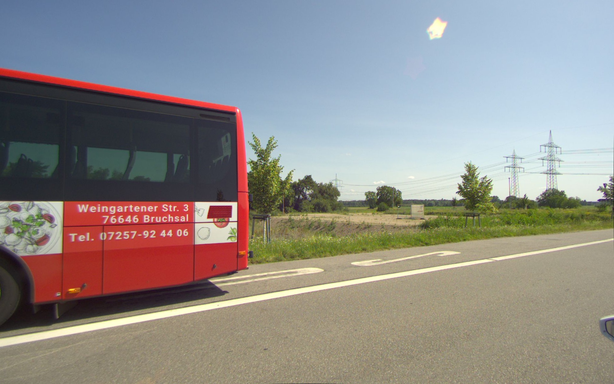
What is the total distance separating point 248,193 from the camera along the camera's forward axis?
5.17 meters

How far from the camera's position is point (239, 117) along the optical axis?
16.3ft

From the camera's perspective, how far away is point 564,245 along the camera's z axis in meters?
9.87

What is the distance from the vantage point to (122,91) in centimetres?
430

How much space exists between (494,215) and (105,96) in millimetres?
35029

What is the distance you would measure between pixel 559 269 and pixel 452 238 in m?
6.35

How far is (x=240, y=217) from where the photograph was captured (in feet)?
16.4

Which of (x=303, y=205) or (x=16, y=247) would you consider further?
(x=303, y=205)

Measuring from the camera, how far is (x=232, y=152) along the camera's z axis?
507cm

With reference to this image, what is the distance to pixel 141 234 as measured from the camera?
14.0ft

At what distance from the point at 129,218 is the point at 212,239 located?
1.14 metres

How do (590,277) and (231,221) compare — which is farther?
(590,277)

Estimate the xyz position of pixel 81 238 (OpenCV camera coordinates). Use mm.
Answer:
(-2815, 519, 3885)

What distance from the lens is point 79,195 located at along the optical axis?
12.9 ft

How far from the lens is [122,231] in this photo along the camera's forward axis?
4.13 meters

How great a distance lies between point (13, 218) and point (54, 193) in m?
0.45

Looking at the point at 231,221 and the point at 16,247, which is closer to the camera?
the point at 16,247

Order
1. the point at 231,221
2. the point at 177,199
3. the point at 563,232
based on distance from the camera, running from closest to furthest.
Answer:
1. the point at 177,199
2. the point at 231,221
3. the point at 563,232

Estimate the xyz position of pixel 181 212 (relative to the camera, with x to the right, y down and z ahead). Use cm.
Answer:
(-185, 25, 456)

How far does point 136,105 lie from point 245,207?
2.06 metres

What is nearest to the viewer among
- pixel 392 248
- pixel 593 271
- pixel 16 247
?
pixel 16 247

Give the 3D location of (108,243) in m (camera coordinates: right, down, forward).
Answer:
(-2.57, 0.60, 4.02)

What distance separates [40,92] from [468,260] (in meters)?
8.41
